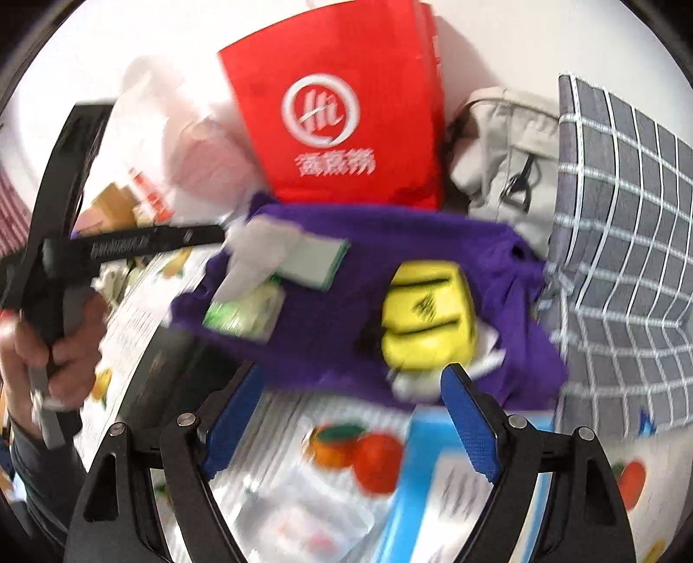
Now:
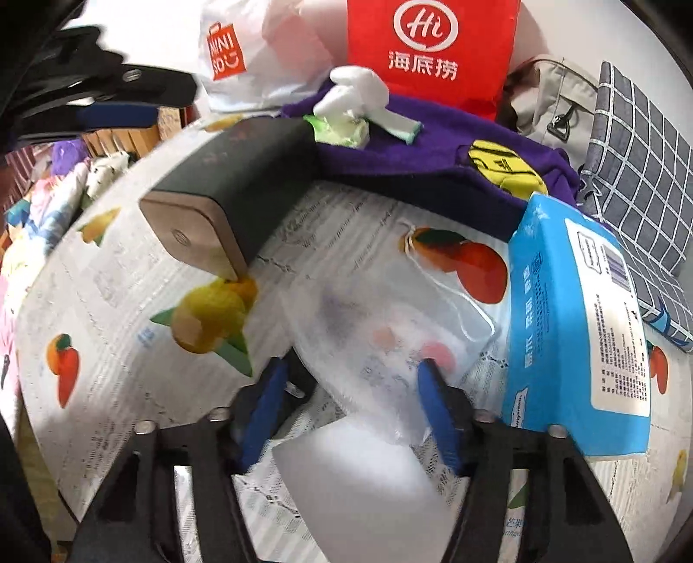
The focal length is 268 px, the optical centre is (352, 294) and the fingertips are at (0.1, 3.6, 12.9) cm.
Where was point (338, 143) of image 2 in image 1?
[243, 333]
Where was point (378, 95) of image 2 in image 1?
[282, 244]
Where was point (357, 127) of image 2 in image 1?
[262, 300]
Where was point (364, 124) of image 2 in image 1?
[271, 290]
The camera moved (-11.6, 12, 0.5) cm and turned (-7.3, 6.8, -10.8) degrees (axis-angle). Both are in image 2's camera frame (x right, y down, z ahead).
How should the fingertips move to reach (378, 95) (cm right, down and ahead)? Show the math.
Same point in image 1: (282, 244)
Lens distortion: too large to triangulate
Depth ≈ 22.7 cm
Right of the camera ≈ 2.8 cm
Down from the camera ≈ -21.3 cm
Offset = (right, down, depth) - fingertips = (2.8, -21.3, 22.7) - (0.1, 3.6, 12.9) = (2.7, -24.9, 9.8) cm
Between the fingers? no
